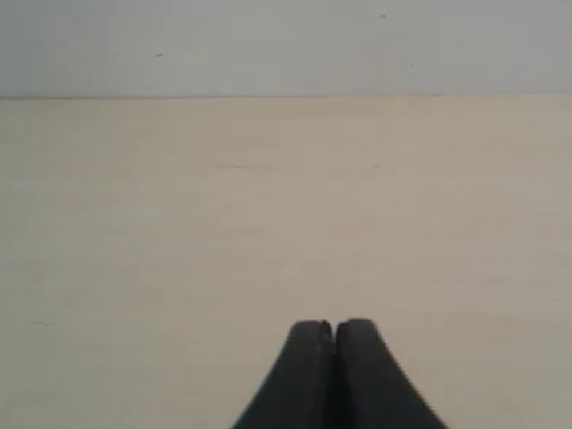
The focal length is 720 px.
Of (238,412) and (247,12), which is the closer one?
(238,412)

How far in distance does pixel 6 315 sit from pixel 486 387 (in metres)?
0.272

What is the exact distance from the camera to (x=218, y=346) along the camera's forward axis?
0.404 m

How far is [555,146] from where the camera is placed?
23.28 inches

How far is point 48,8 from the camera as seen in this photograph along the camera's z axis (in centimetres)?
64.6

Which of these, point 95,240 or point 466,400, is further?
point 95,240

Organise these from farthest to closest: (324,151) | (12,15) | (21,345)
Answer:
1. (12,15)
2. (324,151)
3. (21,345)

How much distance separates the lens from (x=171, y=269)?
0.466 metres

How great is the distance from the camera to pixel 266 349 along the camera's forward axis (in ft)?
1.311

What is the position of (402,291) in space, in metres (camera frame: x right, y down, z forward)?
(0.070, 0.046, 0.436)

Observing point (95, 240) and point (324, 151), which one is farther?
point (324, 151)

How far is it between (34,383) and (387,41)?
427 millimetres

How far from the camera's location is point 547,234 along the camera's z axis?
48.1cm

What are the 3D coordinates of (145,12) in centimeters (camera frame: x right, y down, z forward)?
(-12.6, -18.2, 64.6)

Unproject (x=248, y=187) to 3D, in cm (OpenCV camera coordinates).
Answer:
(-2.8, -2.1, 55.1)

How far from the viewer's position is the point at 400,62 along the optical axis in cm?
66.7

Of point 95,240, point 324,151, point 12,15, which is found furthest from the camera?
point 12,15

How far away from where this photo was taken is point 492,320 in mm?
410

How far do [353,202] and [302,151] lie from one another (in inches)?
3.62

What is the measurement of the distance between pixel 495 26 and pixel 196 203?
1.063ft

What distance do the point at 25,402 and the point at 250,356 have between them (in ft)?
0.373

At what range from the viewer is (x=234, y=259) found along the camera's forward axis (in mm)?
473

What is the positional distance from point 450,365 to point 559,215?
17.7cm
